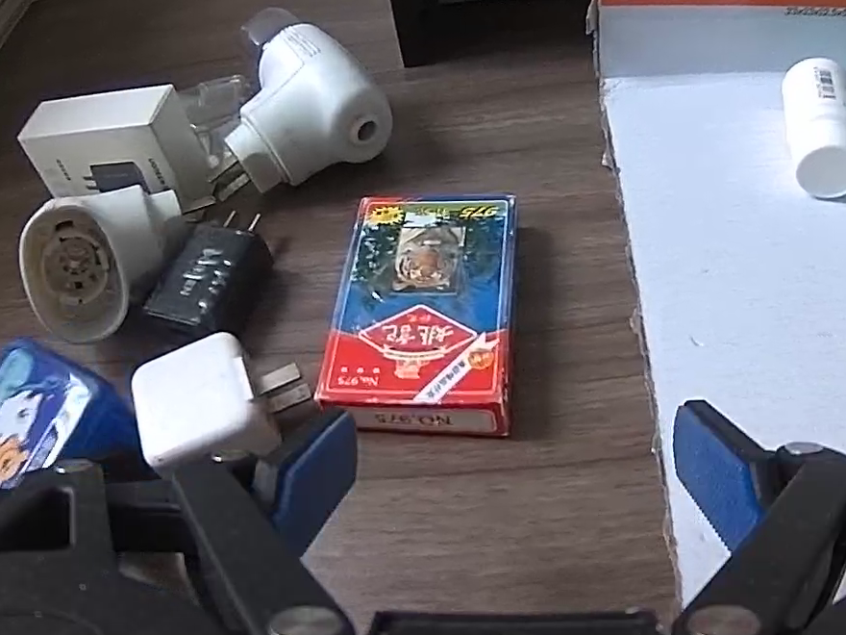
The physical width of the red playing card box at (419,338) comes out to 2.3 in.
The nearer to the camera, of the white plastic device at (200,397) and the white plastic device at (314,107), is the white plastic device at (200,397).
